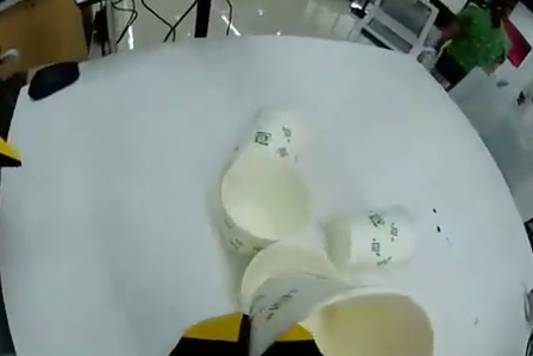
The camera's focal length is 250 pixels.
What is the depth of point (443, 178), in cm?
38.9
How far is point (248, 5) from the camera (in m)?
2.31
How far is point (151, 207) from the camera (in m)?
0.25
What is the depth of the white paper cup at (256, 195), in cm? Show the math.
True size ≈ 7.3 cm
Endpoints: (238, 156), (277, 240)
Size in the image = √((277 − 238)² + (240 − 156)²) = 93 px
Depth = focal length × true size / size in the image = 250 × 7.3 / 93 = 19.6 cm
